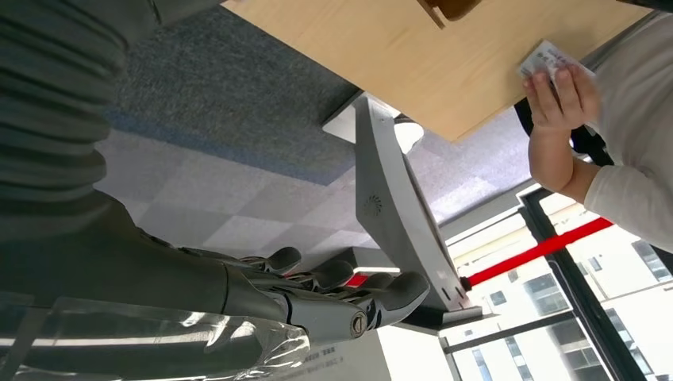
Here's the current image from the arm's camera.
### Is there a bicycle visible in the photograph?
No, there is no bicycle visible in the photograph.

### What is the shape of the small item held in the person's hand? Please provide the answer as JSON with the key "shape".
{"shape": "rectangular"}

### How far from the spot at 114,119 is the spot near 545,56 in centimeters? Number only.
149

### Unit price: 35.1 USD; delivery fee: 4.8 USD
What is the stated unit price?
35.1 USD

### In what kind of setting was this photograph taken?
Indoors, in an office-like room

